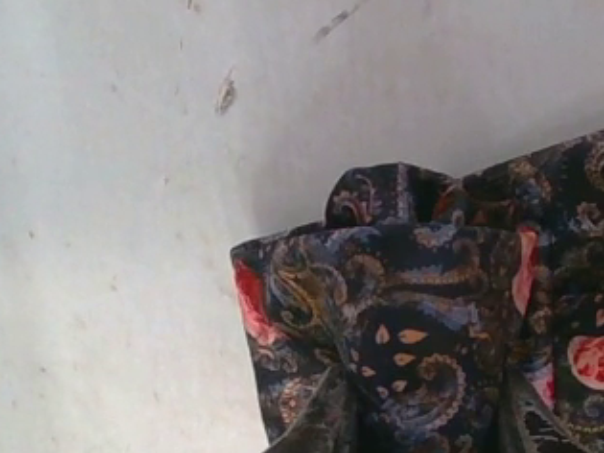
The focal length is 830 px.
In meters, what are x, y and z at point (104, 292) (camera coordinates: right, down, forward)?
(-0.047, 0.017, 0.215)

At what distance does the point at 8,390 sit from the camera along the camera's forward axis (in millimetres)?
244

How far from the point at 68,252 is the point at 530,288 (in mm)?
126

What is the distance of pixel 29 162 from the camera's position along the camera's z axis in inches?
8.66

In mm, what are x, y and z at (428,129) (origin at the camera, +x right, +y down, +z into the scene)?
(24, -18, 157)

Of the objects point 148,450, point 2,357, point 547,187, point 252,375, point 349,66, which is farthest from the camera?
point 2,357

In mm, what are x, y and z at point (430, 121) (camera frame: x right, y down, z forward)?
(25, -20, 157)

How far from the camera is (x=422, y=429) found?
0.115m

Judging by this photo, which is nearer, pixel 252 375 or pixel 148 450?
pixel 252 375

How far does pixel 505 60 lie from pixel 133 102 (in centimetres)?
8.9

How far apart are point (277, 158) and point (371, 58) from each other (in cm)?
3.1

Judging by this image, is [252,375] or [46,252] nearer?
[252,375]

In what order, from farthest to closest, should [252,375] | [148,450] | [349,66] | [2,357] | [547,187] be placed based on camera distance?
1. [2,357]
2. [148,450]
3. [252,375]
4. [349,66]
5. [547,187]

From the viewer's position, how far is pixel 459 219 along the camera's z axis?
0.144 meters

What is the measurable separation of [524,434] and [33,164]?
0.511 ft

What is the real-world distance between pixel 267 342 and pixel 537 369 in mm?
50

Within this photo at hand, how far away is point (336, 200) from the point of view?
0.144 meters

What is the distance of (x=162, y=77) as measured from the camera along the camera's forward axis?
0.191 meters

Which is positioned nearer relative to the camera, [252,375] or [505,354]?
[505,354]

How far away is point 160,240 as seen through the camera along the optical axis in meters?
0.201

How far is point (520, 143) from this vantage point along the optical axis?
0.147 meters

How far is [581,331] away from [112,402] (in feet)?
0.430

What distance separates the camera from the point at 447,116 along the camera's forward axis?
0.154 m
